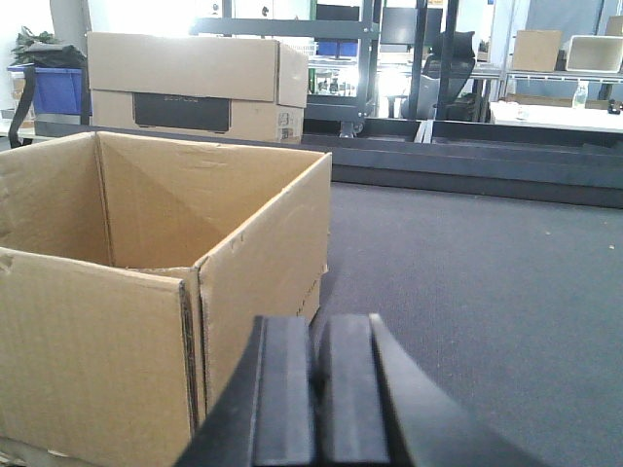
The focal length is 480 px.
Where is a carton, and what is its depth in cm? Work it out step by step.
Location: (196, 85)
Opposite edges: (89, 81), (306, 92)
Size in the image = sqrt((306 - 89)^2 + (92 - 81)^2) = 217 px
Actual size ≈ 51.7 cm
Depth = focal length * actual size / size in the image = 480 * 51.7 / 217 = 114.4 cm
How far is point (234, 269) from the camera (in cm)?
29.7
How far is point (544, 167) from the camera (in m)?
0.944
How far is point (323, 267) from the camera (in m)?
0.565
